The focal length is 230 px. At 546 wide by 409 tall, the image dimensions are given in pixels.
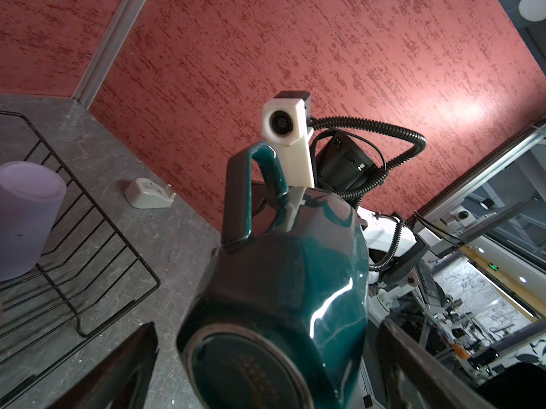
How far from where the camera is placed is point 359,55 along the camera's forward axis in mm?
635

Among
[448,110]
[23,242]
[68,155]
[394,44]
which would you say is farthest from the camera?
[448,110]

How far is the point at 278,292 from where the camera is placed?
7.6 centimetres

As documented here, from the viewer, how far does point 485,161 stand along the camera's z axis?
70.9cm

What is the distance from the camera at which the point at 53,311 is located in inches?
12.59

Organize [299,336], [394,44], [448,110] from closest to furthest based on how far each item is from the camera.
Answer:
[299,336], [394,44], [448,110]

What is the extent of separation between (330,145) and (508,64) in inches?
28.53

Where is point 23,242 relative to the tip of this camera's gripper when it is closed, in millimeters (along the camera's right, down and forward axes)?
(-299, -7, 172)

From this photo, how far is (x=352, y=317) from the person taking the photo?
0.084 m

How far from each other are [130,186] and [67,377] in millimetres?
374

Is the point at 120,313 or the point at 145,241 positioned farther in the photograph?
the point at 145,241

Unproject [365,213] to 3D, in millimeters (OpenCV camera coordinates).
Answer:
(150, 14, 380)

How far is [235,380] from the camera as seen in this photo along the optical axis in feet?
0.265

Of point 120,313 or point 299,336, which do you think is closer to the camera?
point 299,336

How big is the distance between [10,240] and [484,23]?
3.369ft

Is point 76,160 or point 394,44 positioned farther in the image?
point 394,44

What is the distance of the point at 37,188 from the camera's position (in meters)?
0.255

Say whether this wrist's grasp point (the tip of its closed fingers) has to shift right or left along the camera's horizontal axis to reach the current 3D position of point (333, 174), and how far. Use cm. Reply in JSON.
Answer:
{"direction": "right", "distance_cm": 7.3}

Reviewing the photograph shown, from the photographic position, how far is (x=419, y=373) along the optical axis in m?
0.073

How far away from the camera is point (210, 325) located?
0.075m

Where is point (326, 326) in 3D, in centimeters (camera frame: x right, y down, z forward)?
(1.7, 3.6, 7.4)

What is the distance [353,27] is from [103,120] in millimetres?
795

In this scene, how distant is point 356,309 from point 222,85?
0.719m

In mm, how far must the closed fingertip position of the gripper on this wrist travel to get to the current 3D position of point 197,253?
567

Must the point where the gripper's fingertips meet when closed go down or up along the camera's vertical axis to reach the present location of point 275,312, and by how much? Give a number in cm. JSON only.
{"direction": "up", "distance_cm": 1.9}

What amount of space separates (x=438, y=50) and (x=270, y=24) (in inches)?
17.96

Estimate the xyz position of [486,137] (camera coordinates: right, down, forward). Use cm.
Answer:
(62.4, -18.3, 68.9)
